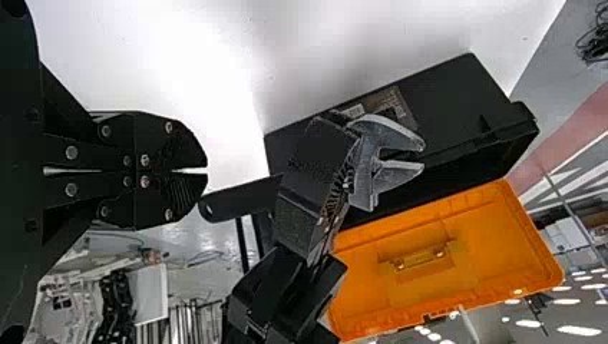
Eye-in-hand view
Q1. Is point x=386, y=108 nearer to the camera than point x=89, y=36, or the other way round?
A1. point x=89, y=36

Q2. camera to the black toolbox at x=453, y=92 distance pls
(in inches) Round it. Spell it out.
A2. sixteen inches

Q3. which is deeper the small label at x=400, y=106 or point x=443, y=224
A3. point x=443, y=224

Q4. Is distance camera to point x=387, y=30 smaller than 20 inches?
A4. yes

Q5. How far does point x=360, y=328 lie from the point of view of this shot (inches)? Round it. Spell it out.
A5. twenty-one inches

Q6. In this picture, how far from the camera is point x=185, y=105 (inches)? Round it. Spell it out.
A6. sixteen inches

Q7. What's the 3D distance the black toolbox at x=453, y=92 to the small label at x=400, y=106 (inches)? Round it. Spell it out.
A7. three inches

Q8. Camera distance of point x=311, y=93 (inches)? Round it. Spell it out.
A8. seventeen inches

